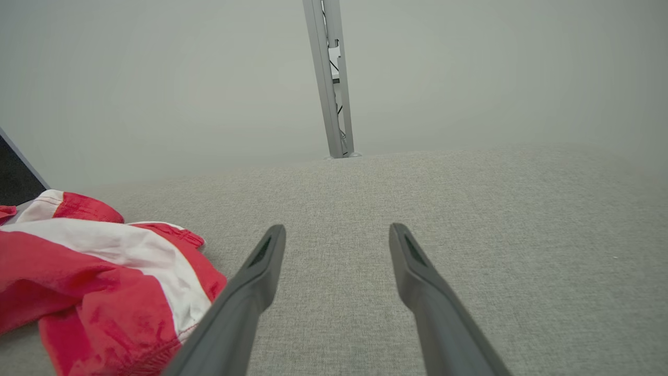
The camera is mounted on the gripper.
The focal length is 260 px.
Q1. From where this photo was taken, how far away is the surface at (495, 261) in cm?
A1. Its depth is about 19.6 centimetres.

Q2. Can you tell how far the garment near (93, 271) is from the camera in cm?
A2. 16.0 centimetres or so.

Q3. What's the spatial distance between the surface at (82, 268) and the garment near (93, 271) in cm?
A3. Just about 0.6 centimetres.

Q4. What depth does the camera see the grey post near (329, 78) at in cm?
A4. About 58.9 centimetres.

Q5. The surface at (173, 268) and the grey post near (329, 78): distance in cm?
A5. My estimate is 55.1 centimetres.

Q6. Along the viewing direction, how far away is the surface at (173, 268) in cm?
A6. Maybe 16.3 centimetres.

